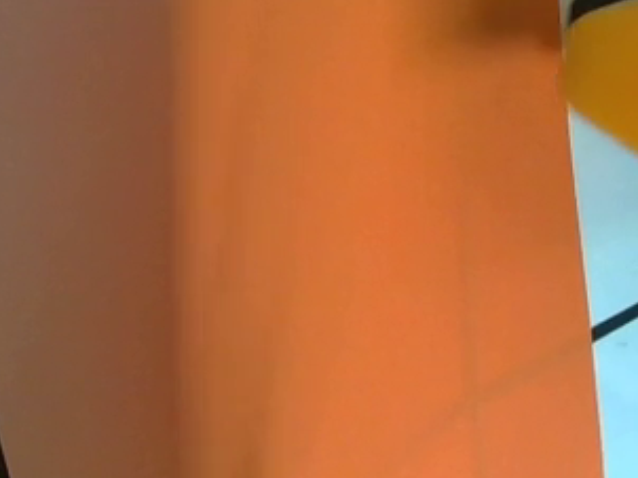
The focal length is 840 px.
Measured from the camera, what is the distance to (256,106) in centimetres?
14.0

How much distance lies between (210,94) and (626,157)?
0.406ft

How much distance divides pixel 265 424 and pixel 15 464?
0.04 m

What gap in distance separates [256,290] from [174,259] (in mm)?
17

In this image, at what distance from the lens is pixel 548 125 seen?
7.56 inches

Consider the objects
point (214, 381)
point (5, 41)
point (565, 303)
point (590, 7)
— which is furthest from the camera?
point (565, 303)

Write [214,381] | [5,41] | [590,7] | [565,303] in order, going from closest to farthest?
[5,41]
[214,381]
[590,7]
[565,303]

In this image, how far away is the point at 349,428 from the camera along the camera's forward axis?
15.7cm

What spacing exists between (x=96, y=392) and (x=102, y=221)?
2.6cm

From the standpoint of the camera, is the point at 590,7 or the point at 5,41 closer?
the point at 5,41

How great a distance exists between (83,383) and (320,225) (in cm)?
5.1

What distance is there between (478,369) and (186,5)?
98 millimetres

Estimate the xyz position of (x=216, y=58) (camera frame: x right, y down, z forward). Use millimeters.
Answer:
(-17, -29, 135)

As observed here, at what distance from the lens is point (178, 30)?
0.13 metres

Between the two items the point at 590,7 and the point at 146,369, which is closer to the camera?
the point at 146,369

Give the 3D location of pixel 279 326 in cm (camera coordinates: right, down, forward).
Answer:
(-0.7, 1.5, 14.5)

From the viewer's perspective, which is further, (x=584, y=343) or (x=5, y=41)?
(x=584, y=343)

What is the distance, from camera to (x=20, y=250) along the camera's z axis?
0.11 meters

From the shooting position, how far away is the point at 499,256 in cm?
18.3

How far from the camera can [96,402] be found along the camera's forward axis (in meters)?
0.12

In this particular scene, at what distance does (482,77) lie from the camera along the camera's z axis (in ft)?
0.58

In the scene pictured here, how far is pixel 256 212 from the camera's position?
0.14 metres

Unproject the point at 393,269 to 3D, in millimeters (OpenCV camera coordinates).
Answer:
(14, 6, 162)
